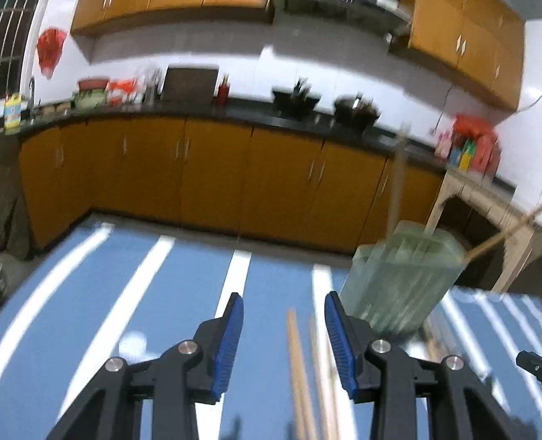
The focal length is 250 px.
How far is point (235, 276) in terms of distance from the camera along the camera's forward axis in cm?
36.9

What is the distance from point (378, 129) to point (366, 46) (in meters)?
0.68

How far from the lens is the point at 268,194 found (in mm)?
1460

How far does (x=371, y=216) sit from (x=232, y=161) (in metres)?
0.89

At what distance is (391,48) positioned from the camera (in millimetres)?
1436

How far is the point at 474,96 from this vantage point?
1.48 m

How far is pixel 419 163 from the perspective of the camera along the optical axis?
1.29 metres

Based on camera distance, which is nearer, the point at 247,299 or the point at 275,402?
the point at 275,402

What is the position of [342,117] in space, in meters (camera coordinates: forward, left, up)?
(1.480, -0.446, 0.662)

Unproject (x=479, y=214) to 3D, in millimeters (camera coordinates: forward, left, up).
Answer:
(1295, -1413, 69)

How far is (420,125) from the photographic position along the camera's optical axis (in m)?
1.70

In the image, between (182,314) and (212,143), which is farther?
(212,143)

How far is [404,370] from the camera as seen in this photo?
0.06m

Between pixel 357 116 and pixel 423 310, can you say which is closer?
pixel 423 310

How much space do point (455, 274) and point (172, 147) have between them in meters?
1.45

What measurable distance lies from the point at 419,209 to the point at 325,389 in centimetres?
150.5

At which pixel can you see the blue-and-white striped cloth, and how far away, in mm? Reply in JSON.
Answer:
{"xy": [92, 311], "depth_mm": 249}

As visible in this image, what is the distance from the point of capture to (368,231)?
5.012 feet
